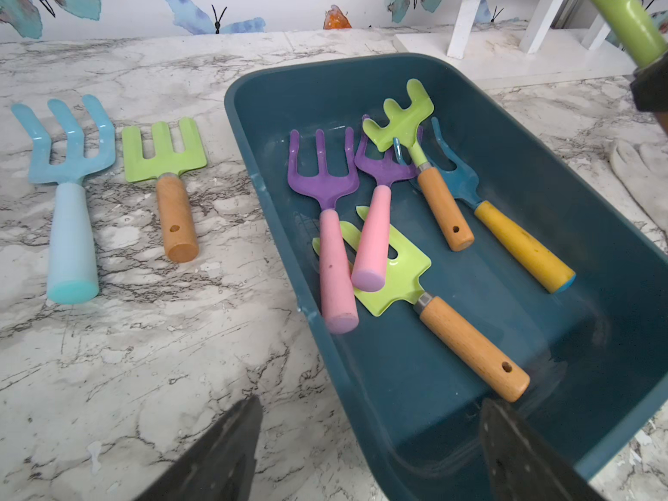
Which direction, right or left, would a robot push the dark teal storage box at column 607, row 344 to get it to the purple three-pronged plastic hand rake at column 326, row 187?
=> left
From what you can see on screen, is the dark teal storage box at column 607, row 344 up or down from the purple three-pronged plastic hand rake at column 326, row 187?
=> down
